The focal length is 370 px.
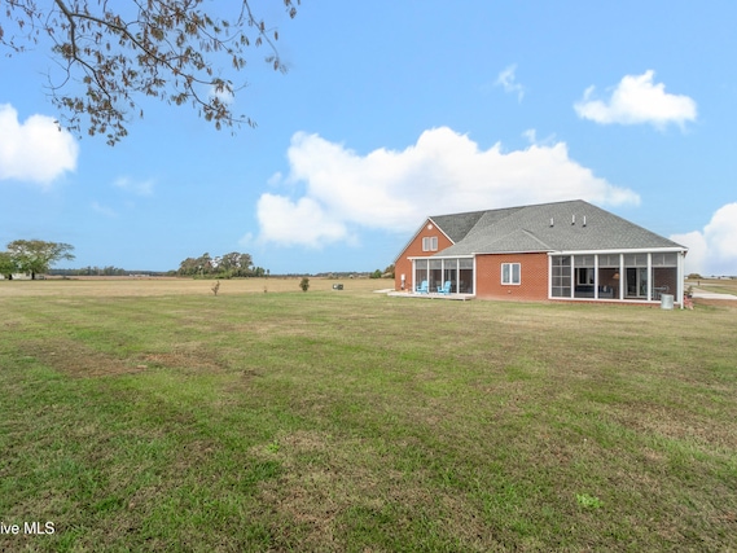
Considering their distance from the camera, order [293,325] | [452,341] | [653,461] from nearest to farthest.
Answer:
[653,461] → [452,341] → [293,325]

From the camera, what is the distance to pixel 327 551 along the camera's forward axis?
91.3 inches

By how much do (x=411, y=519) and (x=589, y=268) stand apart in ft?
81.0

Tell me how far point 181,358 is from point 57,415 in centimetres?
316

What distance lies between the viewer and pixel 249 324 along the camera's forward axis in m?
12.7

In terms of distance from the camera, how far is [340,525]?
2.56m

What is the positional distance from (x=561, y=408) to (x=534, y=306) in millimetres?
16254

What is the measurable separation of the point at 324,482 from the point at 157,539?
4.08 feet

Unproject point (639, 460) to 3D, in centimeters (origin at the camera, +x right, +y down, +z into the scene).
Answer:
(257, 176, 363)

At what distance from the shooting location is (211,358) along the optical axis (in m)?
7.56

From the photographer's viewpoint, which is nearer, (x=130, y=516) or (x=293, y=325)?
(x=130, y=516)

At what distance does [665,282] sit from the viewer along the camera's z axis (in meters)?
23.6

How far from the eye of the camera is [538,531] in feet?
8.37

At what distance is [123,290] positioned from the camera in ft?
138

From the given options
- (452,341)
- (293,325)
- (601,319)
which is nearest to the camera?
(452,341)

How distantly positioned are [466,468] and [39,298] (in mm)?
34062

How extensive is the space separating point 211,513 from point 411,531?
4.69ft

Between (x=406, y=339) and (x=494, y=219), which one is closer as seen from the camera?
(x=406, y=339)

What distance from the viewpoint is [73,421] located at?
4191 mm

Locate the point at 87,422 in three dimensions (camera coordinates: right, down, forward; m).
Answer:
(-3.30, 1.72, 4.16)

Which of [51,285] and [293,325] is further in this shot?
[51,285]

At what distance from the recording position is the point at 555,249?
2267 cm

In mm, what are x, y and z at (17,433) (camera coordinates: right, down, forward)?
(-3837, 1715, 3839)
